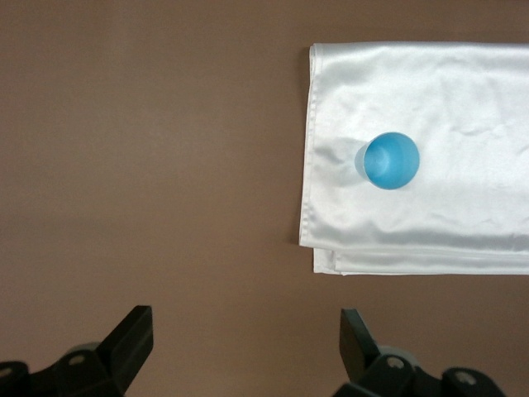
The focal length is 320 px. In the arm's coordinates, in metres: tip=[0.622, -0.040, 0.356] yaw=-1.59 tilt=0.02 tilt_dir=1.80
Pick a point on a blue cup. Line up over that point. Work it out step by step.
Blue cup: pixel (388, 161)
Spot straight below the gripper: (264, 220)
Error right in the picture ≈ 0.194 m
Error up in the picture ≈ 0.091 m
Picture right, in the arm's axes = (cos(yaw), sin(yaw)) = (cos(-1.59), sin(-1.59)) = (-0.019, -1.000)
Picture up, in the arm's axes = (-sin(yaw), cos(yaw)) = (1.000, -0.019)
Move = error right × picture right + error up × picture up = 0.194 × (-0.019, -1.000) + 0.091 × (1.000, -0.019) = (0.087, -0.196) m
New position = tip + move = (0.622, -0.040) + (0.087, -0.196) = (0.709, -0.236) m
Distance to move = √(0.087² + (-0.196)²) = 0.214 m
Lined up before the move (within 0.02 m)? 0.214 ≥ 0.02, so no
